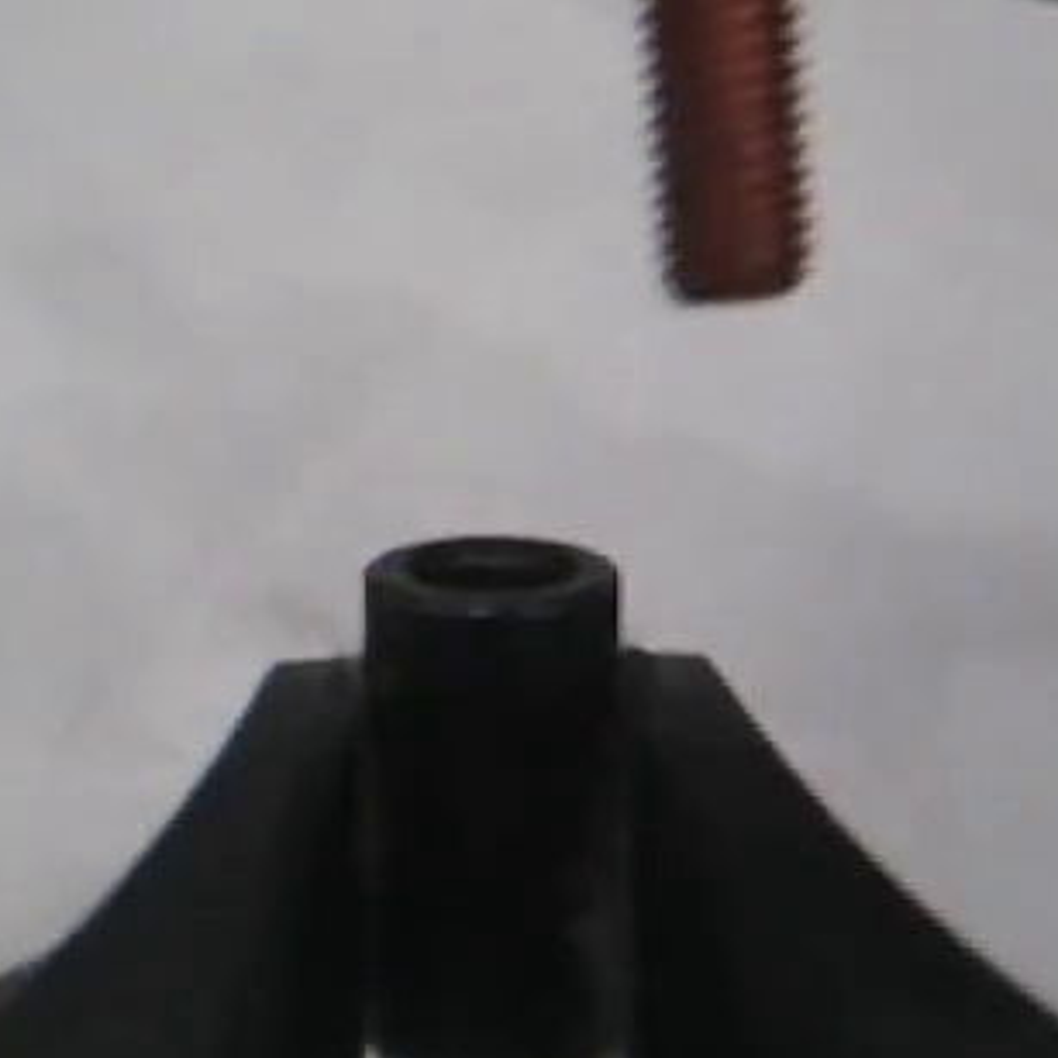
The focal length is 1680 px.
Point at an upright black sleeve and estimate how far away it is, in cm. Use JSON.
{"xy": [491, 832], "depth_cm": 10.4}
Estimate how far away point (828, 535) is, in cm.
53.1
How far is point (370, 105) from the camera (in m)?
0.655
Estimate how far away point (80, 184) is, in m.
0.560
